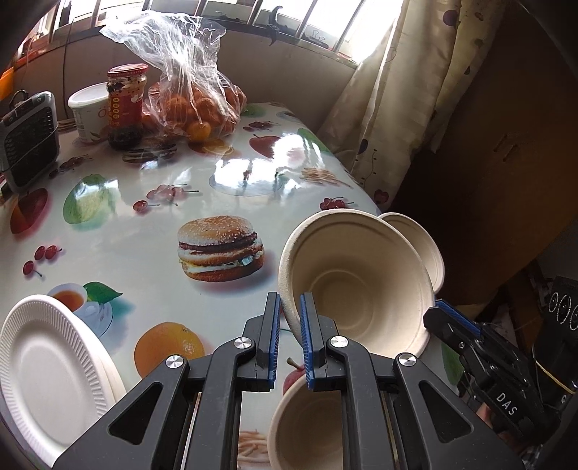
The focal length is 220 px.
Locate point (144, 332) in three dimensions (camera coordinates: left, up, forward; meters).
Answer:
(0.124, -0.078, 0.152)

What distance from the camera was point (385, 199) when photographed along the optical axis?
22.21 inches

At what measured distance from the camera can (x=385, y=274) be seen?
7.18 inches

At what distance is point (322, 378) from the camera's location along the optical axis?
6.6cm

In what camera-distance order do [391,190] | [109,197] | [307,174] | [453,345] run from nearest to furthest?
[453,345]
[109,197]
[307,174]
[391,190]

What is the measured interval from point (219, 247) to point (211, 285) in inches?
1.78

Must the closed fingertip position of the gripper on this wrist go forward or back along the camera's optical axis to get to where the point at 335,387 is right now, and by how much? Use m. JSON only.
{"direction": "back", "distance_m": 0.063}

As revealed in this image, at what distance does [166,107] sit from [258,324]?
1.212ft

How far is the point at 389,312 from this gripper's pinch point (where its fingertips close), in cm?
10.1

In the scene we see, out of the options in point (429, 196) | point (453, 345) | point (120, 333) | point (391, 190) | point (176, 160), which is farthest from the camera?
point (429, 196)

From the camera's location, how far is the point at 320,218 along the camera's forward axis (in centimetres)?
16.1

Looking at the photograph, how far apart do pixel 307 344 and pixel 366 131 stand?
53.5cm

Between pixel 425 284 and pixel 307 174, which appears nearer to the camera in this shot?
pixel 425 284

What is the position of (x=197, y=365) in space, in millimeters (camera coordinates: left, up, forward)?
(34, -46, 70)

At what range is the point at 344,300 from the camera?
0.184 metres

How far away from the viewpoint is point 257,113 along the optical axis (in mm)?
465

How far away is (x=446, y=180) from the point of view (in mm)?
737

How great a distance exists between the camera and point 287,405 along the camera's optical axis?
12.4cm

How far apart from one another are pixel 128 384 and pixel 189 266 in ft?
0.428

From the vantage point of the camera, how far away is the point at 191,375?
0.211 ft

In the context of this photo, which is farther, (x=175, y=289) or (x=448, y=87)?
(x=448, y=87)

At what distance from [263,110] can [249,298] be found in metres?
0.471

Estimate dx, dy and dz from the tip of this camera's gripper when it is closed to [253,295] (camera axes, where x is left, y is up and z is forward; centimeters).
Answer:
(3.4, -1.8, 8.2)

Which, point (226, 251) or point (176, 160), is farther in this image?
point (176, 160)

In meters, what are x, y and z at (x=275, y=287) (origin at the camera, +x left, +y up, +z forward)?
(0.013, -0.047, 0.227)

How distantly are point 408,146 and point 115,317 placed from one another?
63.9cm

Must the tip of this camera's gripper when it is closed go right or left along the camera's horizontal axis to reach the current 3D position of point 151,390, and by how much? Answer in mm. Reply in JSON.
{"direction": "left", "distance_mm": 44}
